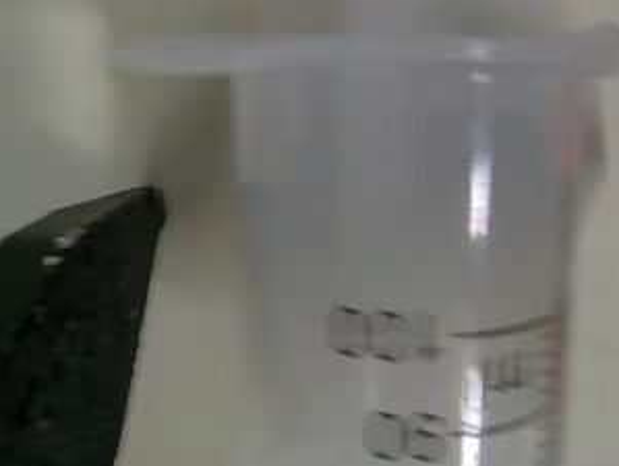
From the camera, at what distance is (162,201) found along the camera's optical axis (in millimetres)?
104

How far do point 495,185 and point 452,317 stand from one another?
0.045 ft

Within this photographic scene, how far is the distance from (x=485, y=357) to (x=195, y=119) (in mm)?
47

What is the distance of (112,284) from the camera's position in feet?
0.285

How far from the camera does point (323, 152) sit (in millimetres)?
80

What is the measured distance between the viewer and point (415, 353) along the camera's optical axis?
0.081 metres

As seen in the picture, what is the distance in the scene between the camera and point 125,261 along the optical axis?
0.089 m

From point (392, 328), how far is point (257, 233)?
16 mm

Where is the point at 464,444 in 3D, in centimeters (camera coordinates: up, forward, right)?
(-2.1, 8.2, 1.5)

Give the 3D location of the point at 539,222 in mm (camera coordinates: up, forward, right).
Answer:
(1, 84, 24)

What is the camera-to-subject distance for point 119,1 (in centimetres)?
10.0

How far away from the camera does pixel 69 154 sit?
104 mm

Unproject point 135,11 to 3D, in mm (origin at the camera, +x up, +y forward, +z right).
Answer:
(27, 100, -21)

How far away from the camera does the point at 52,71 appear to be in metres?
0.101

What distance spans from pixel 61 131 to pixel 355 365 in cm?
4.8

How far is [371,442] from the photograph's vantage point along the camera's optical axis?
8.3 centimetres
